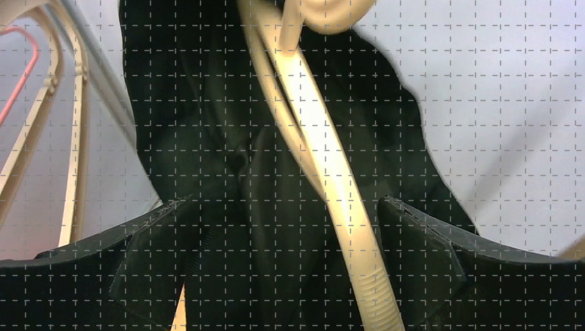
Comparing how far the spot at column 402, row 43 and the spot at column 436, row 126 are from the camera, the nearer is the spot at column 402, row 43.
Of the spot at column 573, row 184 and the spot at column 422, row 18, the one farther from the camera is the spot at column 573, row 184.
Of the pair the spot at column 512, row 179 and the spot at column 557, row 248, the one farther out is the spot at column 557, row 248.
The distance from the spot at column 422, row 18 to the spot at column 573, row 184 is 26.5 cm.
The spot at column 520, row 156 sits 33.7 cm from the camera.
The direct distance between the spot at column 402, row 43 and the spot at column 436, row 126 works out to 10.9 cm.
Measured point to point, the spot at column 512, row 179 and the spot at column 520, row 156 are 4.1 cm apart.
